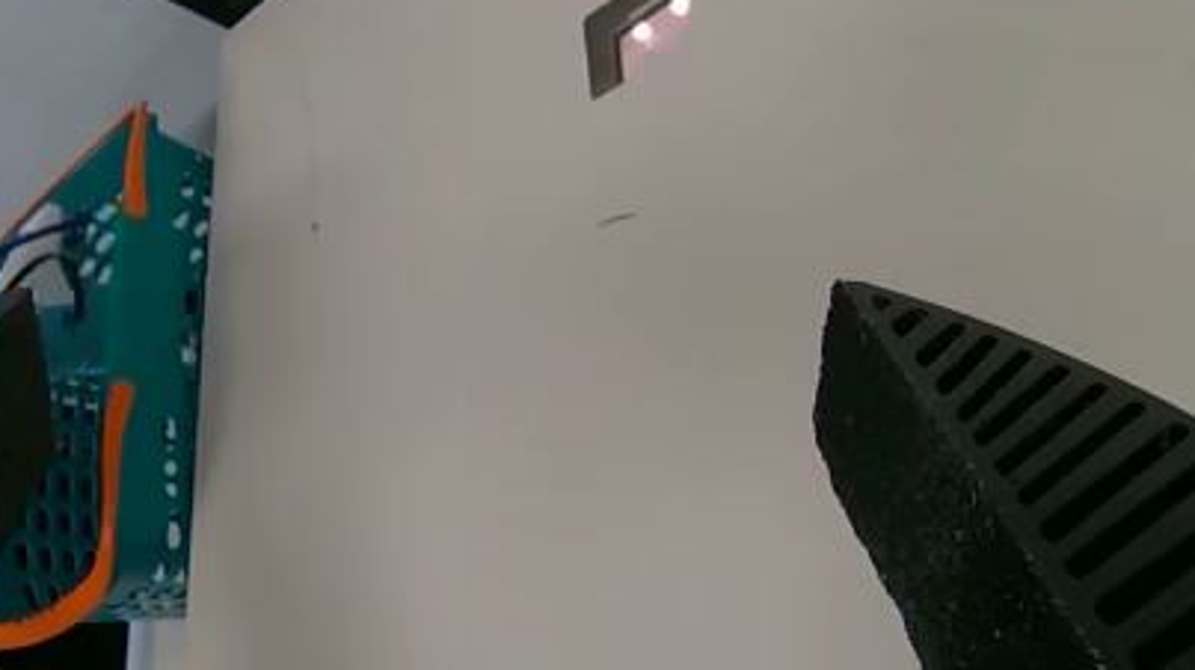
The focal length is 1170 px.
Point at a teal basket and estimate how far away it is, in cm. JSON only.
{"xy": [102, 544], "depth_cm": 73.4}
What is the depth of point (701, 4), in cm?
54.1
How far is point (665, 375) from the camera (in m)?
0.502
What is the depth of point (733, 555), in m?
0.455
